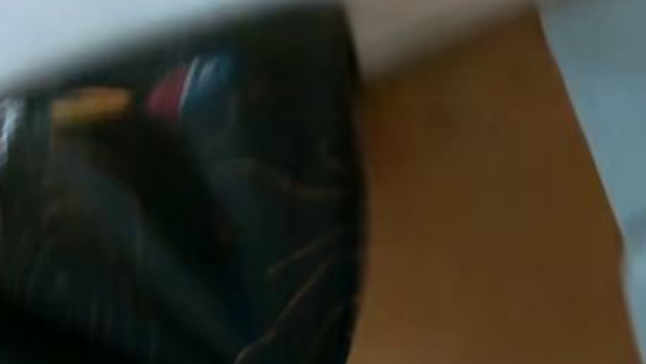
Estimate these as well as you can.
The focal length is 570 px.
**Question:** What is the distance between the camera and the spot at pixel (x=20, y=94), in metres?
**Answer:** 0.445 m

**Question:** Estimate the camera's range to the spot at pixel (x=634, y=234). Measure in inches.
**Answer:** 15.7 in

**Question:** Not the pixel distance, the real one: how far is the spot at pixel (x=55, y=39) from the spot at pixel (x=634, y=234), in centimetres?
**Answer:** 43.4 cm

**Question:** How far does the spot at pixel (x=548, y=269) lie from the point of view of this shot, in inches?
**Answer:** 16.5 in

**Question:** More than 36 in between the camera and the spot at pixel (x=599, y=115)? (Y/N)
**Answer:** N

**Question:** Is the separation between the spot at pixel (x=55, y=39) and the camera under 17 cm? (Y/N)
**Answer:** N

